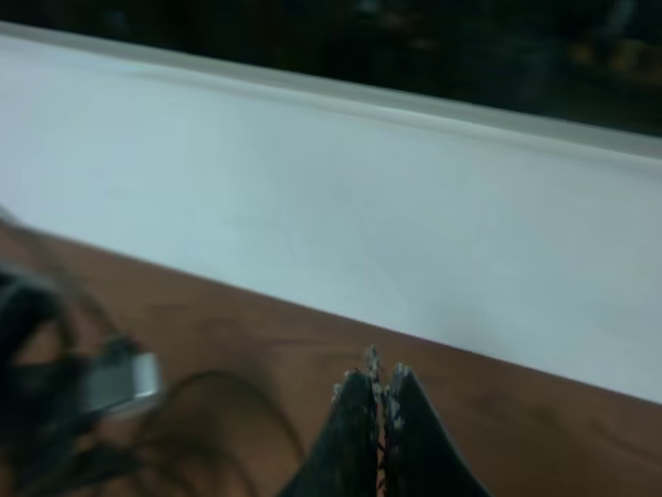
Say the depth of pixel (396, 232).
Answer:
685 mm.
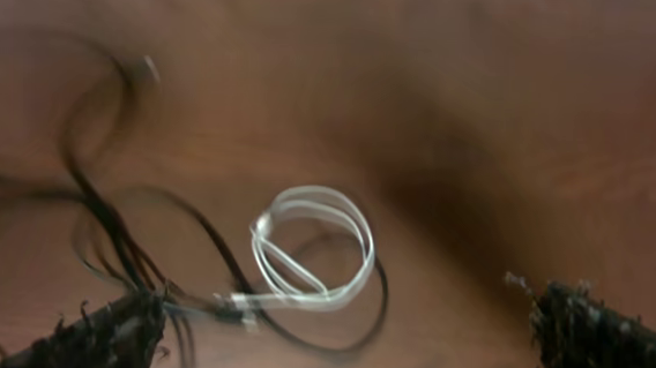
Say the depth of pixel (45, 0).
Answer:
513 mm.
